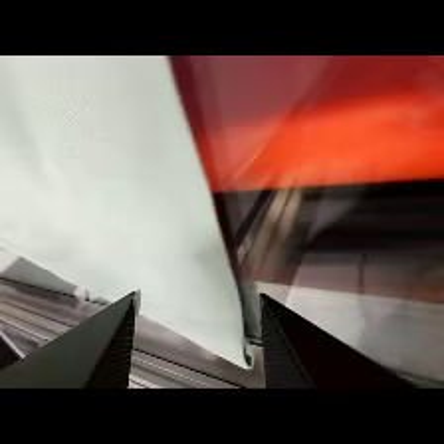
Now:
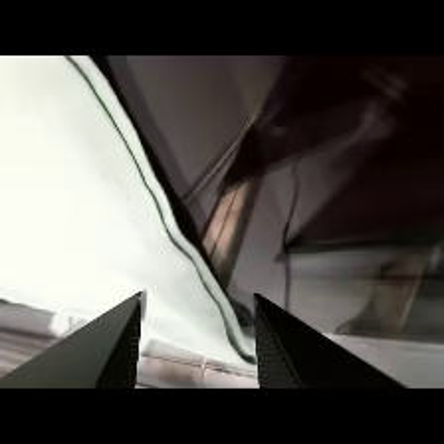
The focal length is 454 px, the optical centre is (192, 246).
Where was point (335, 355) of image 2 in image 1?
on the gripper
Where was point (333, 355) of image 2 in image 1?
on the gripper
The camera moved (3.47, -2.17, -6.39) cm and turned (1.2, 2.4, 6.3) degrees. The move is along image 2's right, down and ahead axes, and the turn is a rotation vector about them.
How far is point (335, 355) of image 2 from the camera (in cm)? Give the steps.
Match in image 1: it moves with the camera, so can't triangulate
Depth ≈ 15.4 cm
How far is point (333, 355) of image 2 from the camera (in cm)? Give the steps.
Match in image 1: it moves with the camera, so can't triangulate
Depth ≈ 15.4 cm
